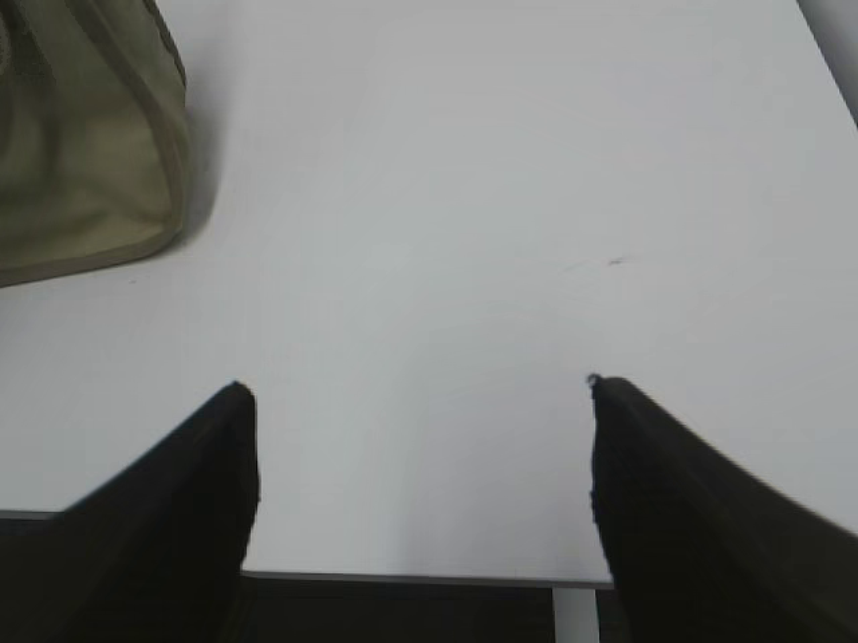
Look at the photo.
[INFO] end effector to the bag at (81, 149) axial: 0.28 m.
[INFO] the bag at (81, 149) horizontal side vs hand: Left.
